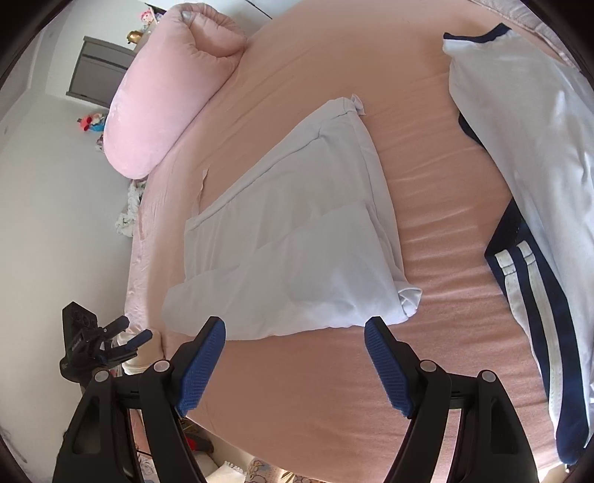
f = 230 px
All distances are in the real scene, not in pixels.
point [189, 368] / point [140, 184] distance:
230.2 cm
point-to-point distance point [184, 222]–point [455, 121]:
51.8 cm
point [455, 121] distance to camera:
13.9 cm
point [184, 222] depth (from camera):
46.9 cm
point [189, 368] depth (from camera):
7.0 cm
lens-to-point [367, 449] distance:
13.5 cm
